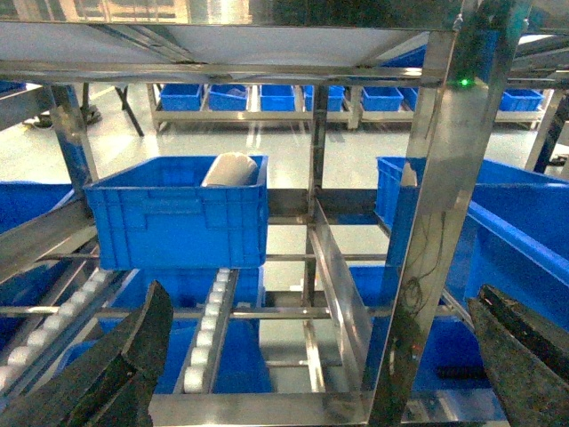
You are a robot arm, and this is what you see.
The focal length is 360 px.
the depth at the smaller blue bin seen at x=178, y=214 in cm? 64.1 cm
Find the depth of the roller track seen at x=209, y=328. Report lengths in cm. 52.9 cm
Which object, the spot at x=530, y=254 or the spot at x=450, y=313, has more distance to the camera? the spot at x=450, y=313
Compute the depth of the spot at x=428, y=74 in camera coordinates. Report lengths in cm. 22.4 cm
